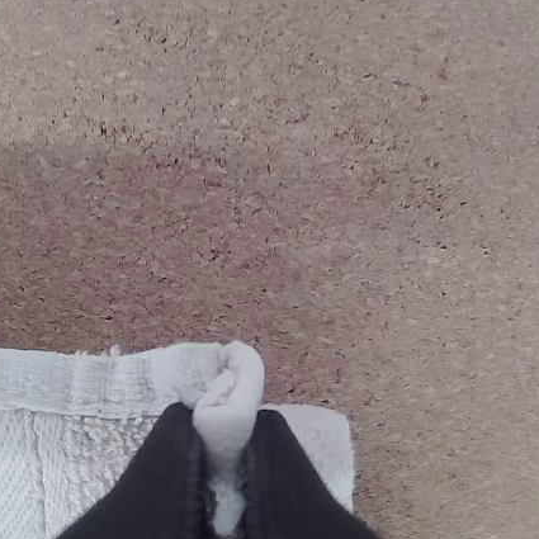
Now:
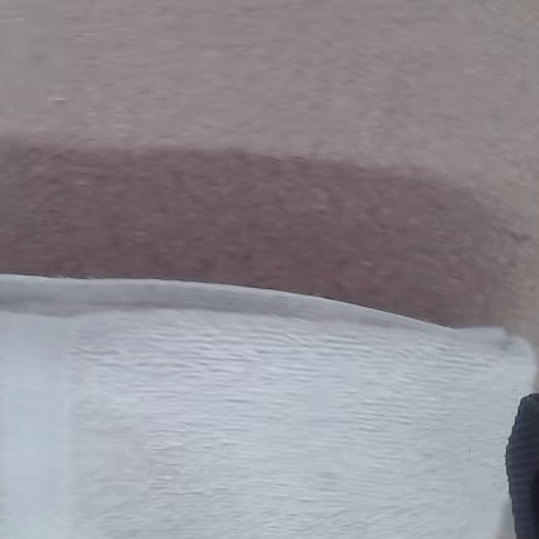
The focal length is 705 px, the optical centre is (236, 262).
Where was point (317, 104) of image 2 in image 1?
out of view
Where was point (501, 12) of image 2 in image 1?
out of view
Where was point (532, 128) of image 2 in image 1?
out of view
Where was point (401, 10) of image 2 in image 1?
out of view
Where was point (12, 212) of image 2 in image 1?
out of view
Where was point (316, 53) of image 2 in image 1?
out of view
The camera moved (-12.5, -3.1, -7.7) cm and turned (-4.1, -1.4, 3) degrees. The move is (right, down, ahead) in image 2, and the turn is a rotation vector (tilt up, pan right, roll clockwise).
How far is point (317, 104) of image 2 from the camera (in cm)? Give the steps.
Match in image 1: out of view, so can't triangulate
Depth by eye ~ 22.2 cm
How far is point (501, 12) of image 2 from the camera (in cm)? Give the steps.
Match in image 1: out of view, so can't triangulate
Depth by eye ~ 22.1 cm
